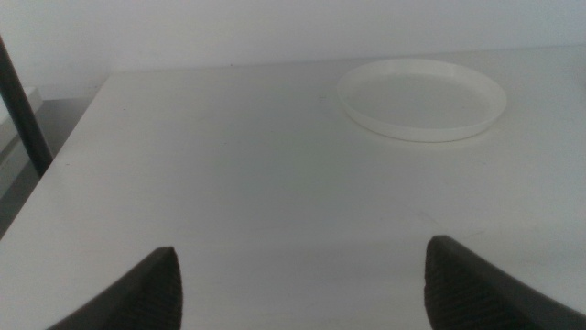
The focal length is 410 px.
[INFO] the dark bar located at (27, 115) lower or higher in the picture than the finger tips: higher
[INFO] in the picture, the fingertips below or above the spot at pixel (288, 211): below
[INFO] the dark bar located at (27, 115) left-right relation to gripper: left
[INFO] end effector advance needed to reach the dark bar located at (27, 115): 28.2 centimetres
